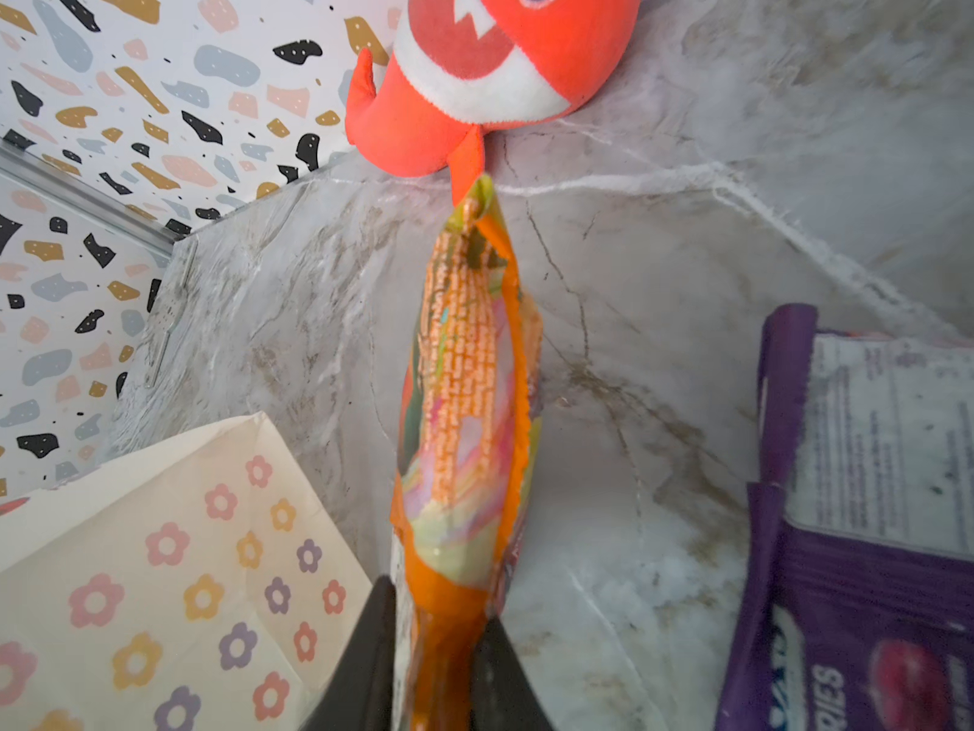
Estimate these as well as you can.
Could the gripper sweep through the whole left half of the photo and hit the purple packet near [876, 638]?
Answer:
no
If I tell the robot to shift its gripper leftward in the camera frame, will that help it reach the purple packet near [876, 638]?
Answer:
no
